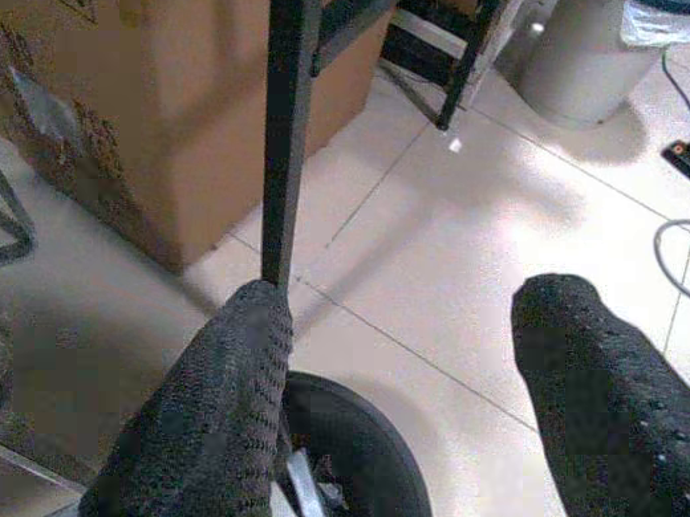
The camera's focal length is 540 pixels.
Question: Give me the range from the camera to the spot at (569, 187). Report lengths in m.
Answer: 0.986 m.

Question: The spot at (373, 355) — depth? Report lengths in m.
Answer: 0.767 m.

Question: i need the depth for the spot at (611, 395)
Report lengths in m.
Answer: 0.067 m.

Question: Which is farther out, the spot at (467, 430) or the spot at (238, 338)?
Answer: The spot at (467, 430).

